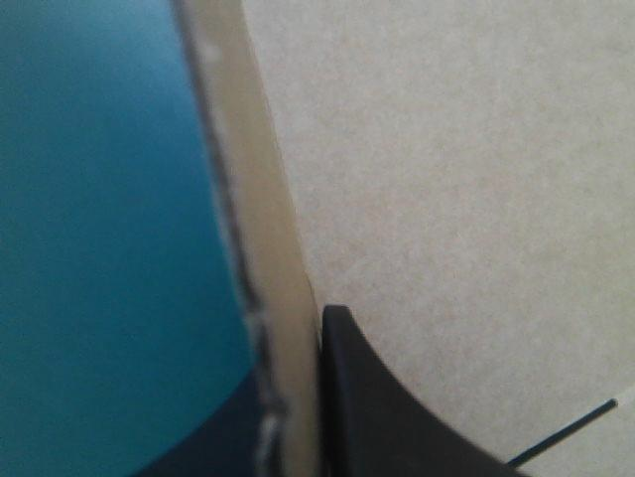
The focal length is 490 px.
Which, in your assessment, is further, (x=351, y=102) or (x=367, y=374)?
(x=351, y=102)

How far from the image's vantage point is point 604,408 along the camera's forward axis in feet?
0.763

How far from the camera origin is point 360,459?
6.1 cm

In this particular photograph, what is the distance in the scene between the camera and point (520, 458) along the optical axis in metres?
0.238

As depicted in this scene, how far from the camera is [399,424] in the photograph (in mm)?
70

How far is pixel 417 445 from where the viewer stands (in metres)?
0.064

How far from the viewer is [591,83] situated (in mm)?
225

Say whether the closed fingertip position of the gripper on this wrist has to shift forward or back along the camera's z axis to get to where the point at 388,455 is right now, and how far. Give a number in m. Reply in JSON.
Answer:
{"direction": "back", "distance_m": 0.058}

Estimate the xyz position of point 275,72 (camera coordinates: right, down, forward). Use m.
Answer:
(-0.018, -0.069, 0.239)

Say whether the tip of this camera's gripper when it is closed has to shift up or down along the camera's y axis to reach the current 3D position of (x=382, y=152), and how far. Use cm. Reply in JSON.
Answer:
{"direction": "up", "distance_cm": 6.1}

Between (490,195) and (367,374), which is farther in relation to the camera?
(490,195)

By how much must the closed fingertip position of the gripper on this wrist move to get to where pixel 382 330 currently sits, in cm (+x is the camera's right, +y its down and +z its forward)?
(3.3, 2.6, 12.3)

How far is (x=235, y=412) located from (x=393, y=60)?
193 millimetres

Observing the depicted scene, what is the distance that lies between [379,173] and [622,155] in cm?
10.9

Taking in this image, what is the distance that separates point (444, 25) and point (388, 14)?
1.06 inches

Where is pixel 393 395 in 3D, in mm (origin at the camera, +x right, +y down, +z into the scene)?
(13, 29, 79)

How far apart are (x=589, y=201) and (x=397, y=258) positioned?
0.091 meters

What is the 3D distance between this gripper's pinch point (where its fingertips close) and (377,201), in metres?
0.128

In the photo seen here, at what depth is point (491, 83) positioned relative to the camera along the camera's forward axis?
0.229 meters

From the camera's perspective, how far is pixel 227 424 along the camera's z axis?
7.0 cm

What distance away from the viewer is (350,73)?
233mm

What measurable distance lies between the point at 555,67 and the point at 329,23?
0.105 meters

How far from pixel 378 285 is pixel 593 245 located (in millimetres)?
100

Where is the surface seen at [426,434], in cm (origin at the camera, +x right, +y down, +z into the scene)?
(1.5, 3.0, 6.7)
